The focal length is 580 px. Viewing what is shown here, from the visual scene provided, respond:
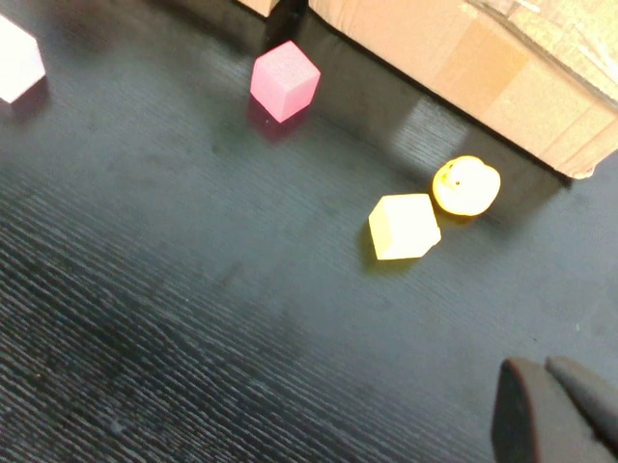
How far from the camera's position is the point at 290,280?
414 mm

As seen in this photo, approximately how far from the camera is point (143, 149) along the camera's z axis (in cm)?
42.8

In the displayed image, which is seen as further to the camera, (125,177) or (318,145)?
(318,145)

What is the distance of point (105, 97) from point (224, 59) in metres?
0.101

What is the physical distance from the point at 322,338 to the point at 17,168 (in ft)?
0.776

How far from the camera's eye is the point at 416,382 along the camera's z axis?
40.6 cm

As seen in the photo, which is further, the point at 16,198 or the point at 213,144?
the point at 213,144

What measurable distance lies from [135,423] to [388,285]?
196 millimetres

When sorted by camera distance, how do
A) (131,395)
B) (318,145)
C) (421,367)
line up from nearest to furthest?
1. (131,395)
2. (421,367)
3. (318,145)

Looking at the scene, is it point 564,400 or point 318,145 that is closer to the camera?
point 564,400

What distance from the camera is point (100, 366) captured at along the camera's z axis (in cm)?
36.3

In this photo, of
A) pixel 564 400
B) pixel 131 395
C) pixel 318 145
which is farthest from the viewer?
pixel 318 145

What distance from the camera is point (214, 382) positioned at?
0.375 m

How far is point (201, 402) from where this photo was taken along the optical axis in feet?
1.209

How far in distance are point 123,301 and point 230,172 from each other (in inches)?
4.87

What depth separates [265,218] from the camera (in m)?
0.429

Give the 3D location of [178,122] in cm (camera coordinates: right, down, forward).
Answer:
(-9.7, -9.2, 44.4)

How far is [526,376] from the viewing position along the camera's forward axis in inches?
4.12

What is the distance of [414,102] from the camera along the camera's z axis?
509 mm

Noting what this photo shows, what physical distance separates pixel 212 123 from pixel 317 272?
0.141 metres

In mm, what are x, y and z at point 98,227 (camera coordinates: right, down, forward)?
(-140, -12, 397)

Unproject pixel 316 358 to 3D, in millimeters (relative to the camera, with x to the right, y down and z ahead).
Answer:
(6, 77, 396)

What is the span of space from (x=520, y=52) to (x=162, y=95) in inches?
10.60
